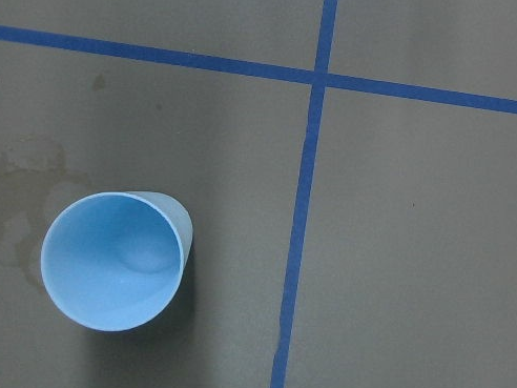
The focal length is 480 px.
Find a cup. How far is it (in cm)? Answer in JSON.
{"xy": [116, 249], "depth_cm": 34.7}
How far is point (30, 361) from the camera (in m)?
0.35
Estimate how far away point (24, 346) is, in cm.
34.8
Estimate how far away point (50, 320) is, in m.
0.35
